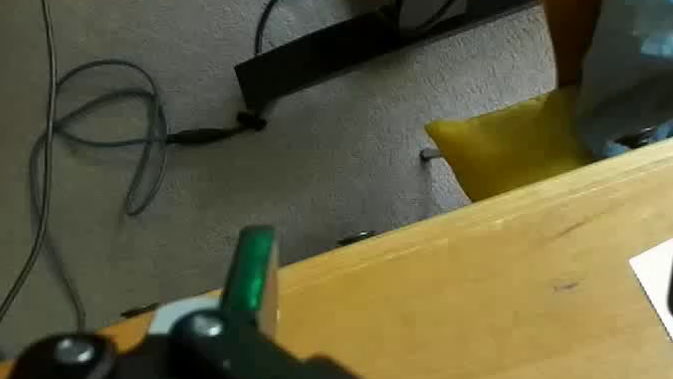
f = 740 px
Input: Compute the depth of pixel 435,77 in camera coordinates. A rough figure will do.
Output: 108cm
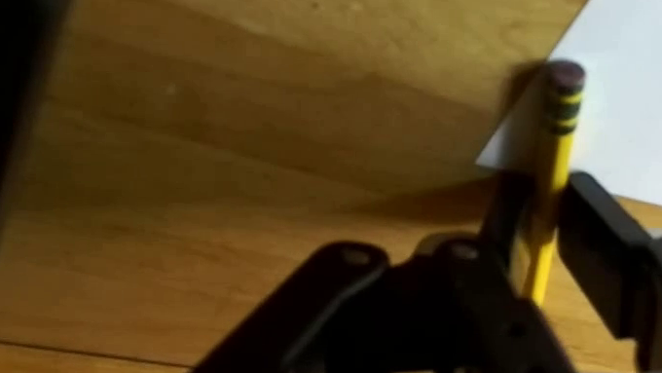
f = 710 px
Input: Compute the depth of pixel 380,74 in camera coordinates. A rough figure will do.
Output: 14cm
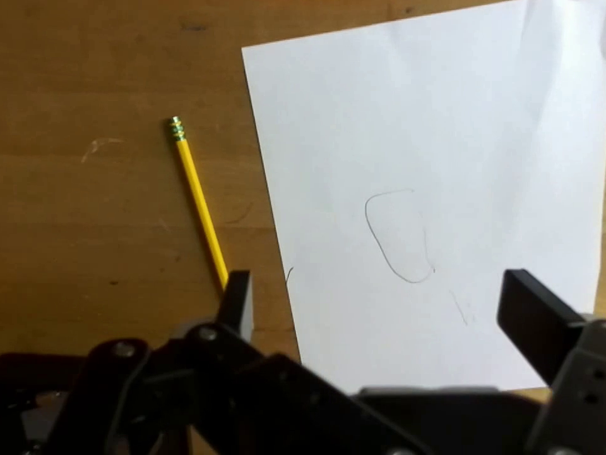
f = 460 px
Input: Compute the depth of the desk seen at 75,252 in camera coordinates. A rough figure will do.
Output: 33cm
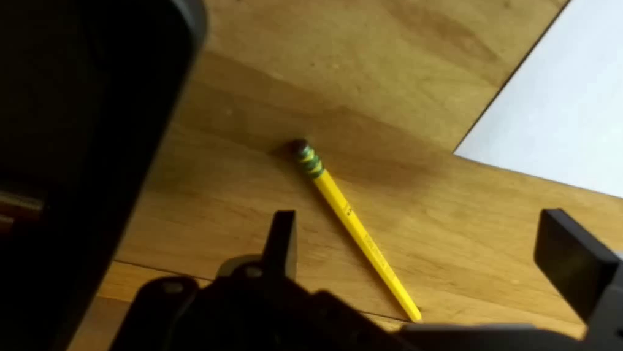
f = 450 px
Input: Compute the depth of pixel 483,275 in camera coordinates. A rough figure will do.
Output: 24cm
